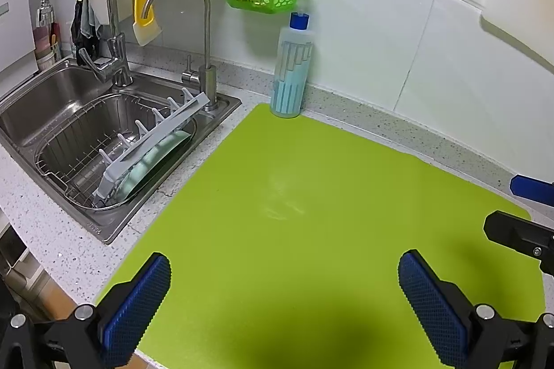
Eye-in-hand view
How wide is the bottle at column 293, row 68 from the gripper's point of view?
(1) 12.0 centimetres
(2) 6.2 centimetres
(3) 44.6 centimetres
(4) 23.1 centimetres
(2)
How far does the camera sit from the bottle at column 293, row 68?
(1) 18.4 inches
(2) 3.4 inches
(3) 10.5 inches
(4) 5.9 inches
(1)
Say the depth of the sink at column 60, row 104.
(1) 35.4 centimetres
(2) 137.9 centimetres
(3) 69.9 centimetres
(3)
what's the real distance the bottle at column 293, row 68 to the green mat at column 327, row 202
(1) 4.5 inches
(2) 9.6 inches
(2)
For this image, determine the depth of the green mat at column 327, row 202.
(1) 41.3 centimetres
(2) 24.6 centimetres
(1)
